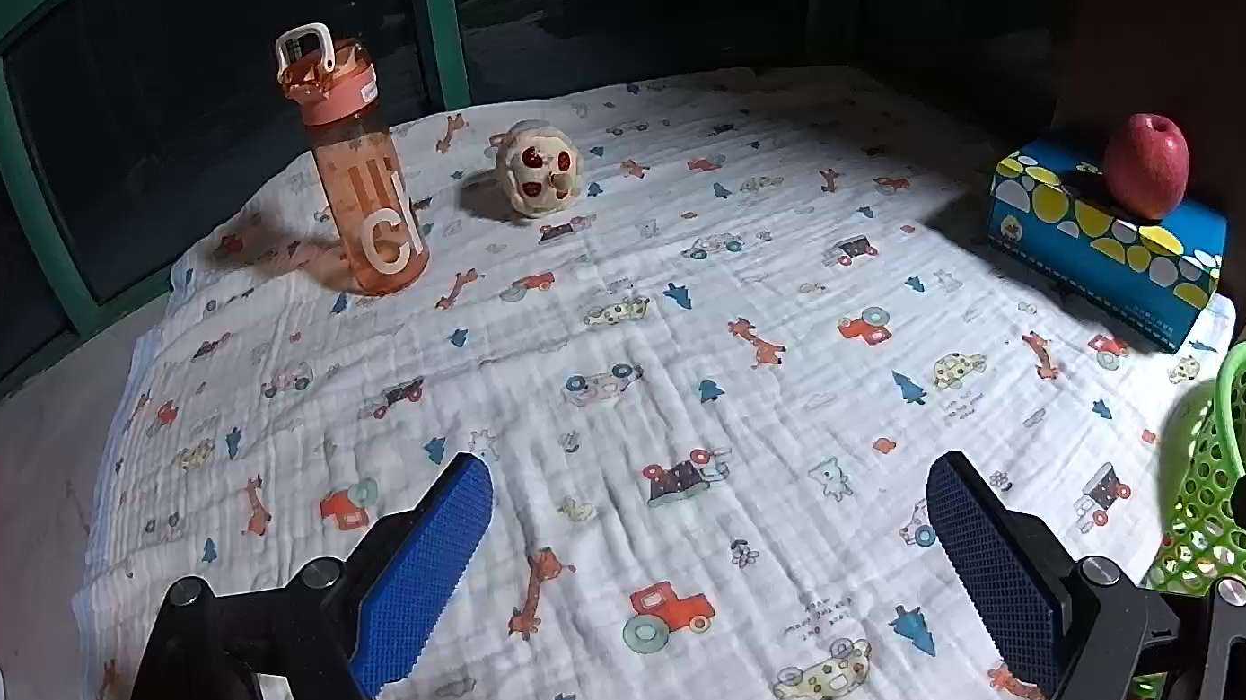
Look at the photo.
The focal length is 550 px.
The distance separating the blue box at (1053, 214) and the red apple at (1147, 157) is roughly 0.101 m.
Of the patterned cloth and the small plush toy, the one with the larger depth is the small plush toy.
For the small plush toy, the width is 0.077 m.
